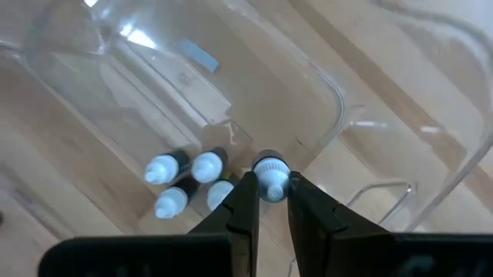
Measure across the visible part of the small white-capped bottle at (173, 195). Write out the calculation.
Actual size ~ 1.7 cm
Edge pixels: (167, 189), (185, 207)
Apparent size = sqrt((185 - 167)**2 + (207 - 189)**2) = 25 px
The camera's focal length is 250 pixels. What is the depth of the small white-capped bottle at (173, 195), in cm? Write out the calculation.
Distance from the camera = focal length * actual size / apparent size = 250 * 1.7 / 25 = 17.0 cm
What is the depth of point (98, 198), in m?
0.204
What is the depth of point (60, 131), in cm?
20.0
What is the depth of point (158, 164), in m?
0.157
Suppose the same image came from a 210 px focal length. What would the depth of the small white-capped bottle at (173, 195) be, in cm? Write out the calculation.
Distance from the camera = focal length * actual size / apparent size = 210 * 1.7 / 25 = 14.3 cm
